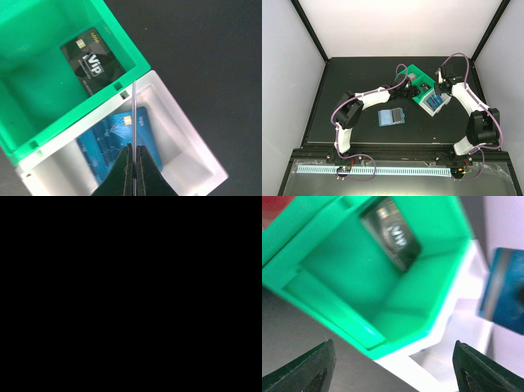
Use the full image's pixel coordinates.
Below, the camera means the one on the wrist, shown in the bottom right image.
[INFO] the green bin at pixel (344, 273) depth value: 6.6 inches
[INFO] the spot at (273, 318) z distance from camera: 5.2 inches
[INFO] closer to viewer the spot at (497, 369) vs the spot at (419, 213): the spot at (497, 369)
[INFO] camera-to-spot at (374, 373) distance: 7.7 inches
